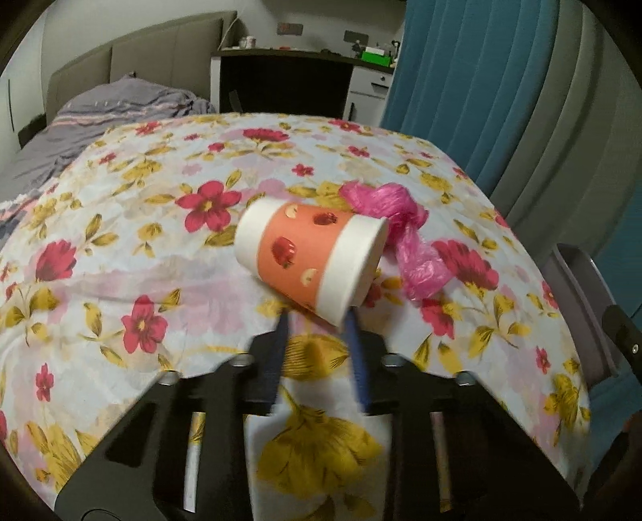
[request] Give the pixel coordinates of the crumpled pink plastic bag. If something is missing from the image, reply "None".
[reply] (406, 240)
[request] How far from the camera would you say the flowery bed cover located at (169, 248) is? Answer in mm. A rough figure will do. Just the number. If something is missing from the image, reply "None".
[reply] 176
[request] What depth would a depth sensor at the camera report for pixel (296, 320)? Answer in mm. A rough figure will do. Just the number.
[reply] 154
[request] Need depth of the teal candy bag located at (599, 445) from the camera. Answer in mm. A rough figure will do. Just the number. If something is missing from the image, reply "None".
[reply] None
